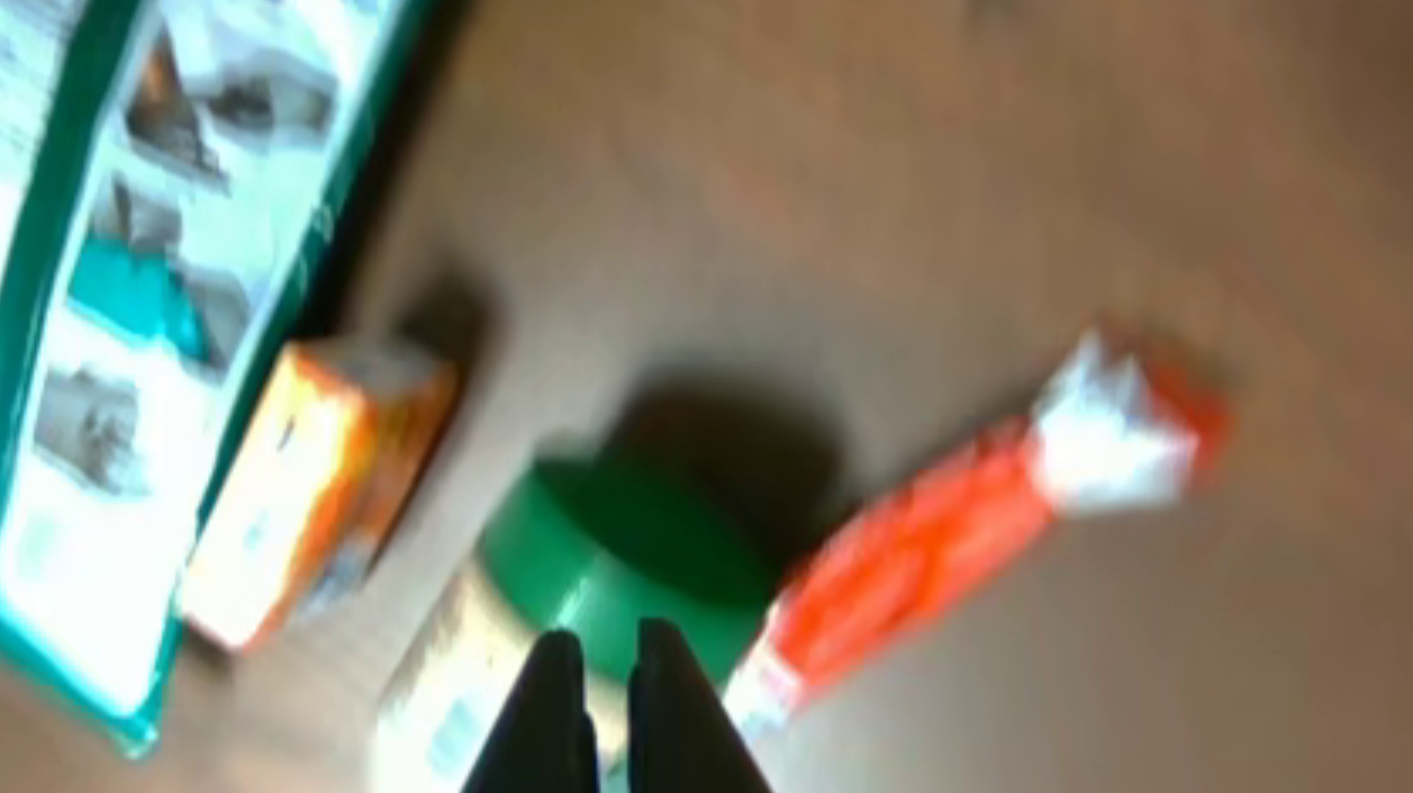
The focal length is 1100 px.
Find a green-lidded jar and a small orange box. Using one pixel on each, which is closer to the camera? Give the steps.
Green-lidded jar: pixel (605, 555), depth ≈ 23.0 cm
Small orange box: pixel (359, 393), depth ≈ 26.7 cm
Compare the depths: 23.0 < 26.7
Closer to the camera: green-lidded jar
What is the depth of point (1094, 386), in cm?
23.7
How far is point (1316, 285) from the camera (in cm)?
23.2
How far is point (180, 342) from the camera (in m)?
0.28
